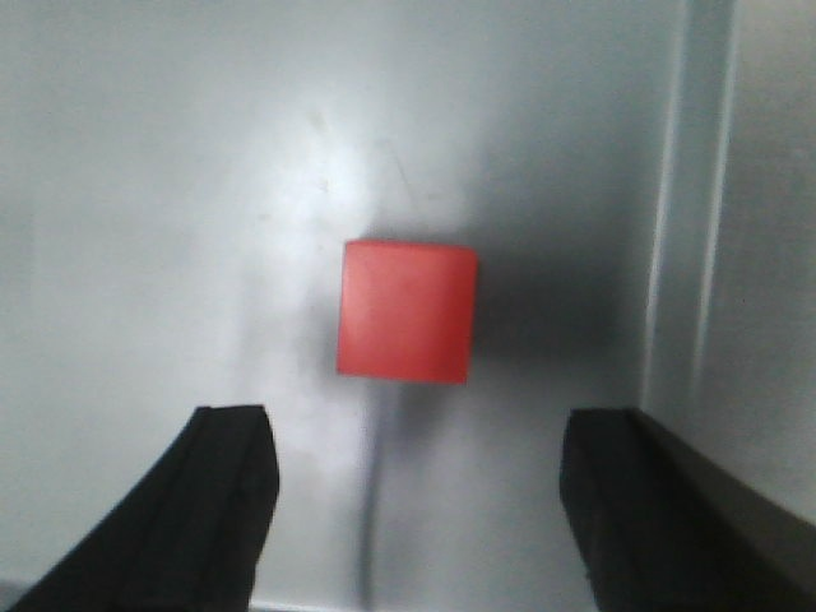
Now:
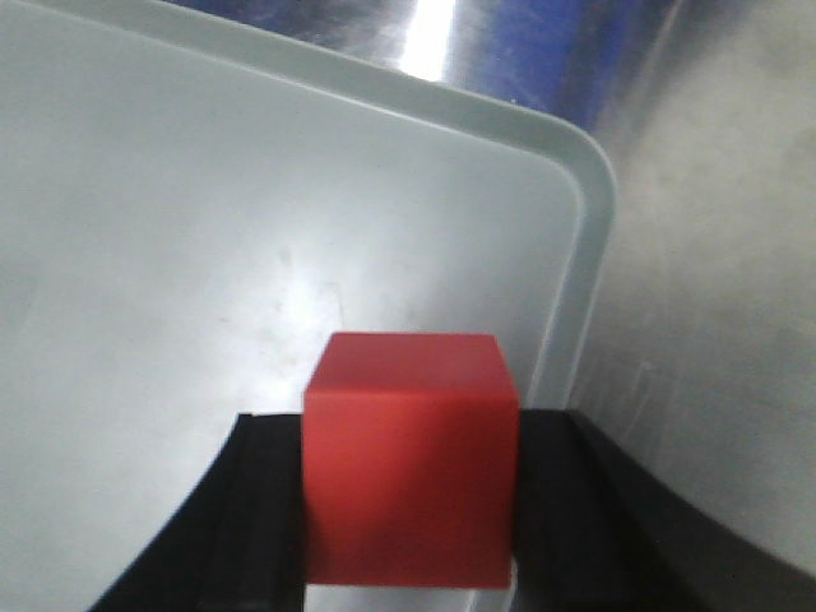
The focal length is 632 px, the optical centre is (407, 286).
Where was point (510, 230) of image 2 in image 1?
[597, 15]
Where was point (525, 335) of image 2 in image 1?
[640, 151]
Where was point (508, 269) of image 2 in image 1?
[602, 70]
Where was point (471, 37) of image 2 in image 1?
out of view
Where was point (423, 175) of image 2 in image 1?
out of view
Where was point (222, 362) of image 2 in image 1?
[276, 267]
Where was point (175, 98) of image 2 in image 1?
out of view
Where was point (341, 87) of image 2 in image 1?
out of view
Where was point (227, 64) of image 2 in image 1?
out of view
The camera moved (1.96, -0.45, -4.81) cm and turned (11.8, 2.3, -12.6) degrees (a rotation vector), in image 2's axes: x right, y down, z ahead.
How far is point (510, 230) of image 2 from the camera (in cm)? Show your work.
In image 1: (597, 15)
Lens distortion: small
Without the rotation = (597, 15) rotated by (-11.8, -2.3, 12.6) degrees = (597, 201)
Disparity in x = 597 - 510 = 87 px
Pixels from centre = 597 - 407 = 190 px
Depth = (focal length * move right - pixels from centre * move ahead) / disparity = (632 * 1.96 - 190 * (-4.81)) / 87 = (1238.72 - (-913.9)) / 87 = 2152.62 / 87 = 24.7 cm
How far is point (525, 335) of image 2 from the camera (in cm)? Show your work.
In image 1: (640, 151)
Lens distortion: small
Without the rotation = (640, 151) rotated by (-11.8, -2.3, 12.6) degrees = (618, 333)
Disparity in x = 618 - 525 = 93 px
Pixels from centre = 618 - 407 = 211 px
Depth = (focal length * move right - pixels from centre * move ahead) / disparity = (632 * 1.96 - 211 * (-4.81)) / 93 = (1238.72 - (-1014.91)) / 93 = 2253.63 / 93 = 24.2 cm
